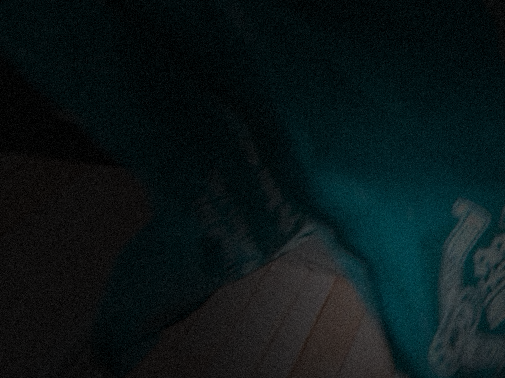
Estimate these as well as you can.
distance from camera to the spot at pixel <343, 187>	9 centimeters
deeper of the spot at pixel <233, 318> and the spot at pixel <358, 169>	The spot at pixel <233, 318>
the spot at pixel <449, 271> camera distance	10 centimeters
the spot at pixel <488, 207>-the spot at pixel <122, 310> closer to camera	The spot at pixel <488, 207>
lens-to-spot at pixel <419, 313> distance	10 centimeters
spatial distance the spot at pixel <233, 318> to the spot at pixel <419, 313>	64 centimeters
